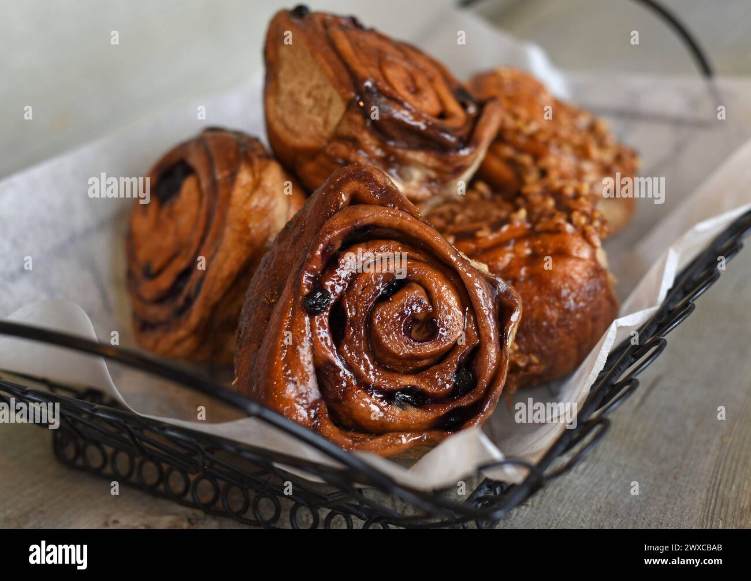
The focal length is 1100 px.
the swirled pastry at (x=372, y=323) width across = 85 mm
